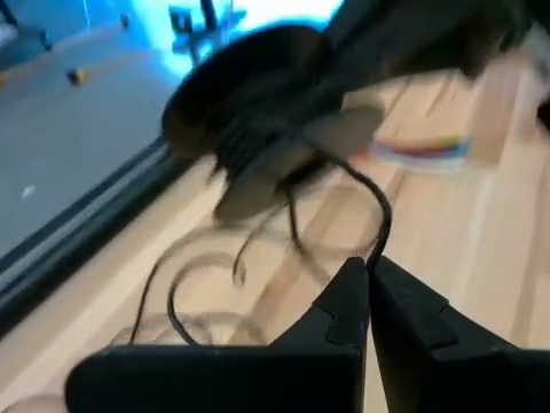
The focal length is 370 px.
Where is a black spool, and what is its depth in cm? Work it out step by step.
Position in the image: (253, 108)
Endpoints: (220, 50), (310, 182)
Size in the image = √((310 − 220)² + (182 − 50)²) = 160 px
True size ≈ 5.5 cm
Distance from the camera = focal length × true size ÷ size in the image = 370 × 5.5 ÷ 160 = 12.7 cm
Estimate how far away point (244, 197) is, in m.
0.13
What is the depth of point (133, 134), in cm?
187.1
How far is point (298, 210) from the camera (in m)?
0.32
